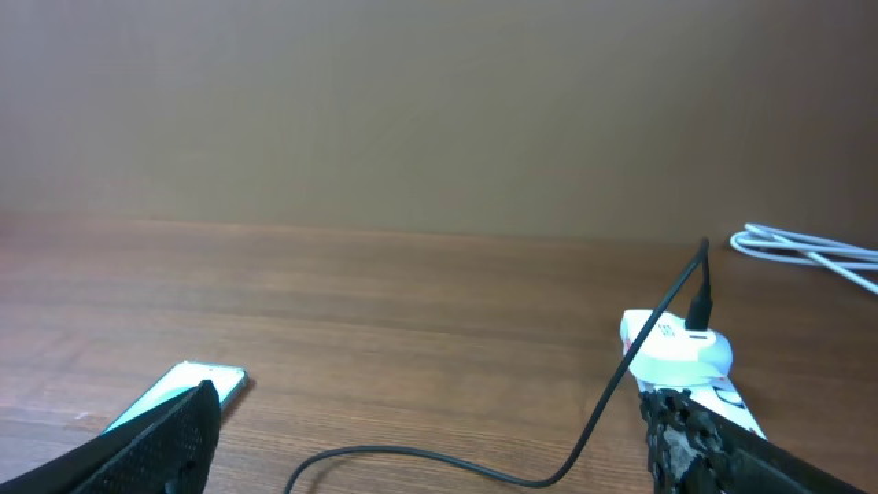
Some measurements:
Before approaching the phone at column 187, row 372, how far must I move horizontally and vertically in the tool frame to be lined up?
Left 20.7 cm; down 17.7 cm

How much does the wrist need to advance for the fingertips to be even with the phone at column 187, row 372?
About 21.7 cm

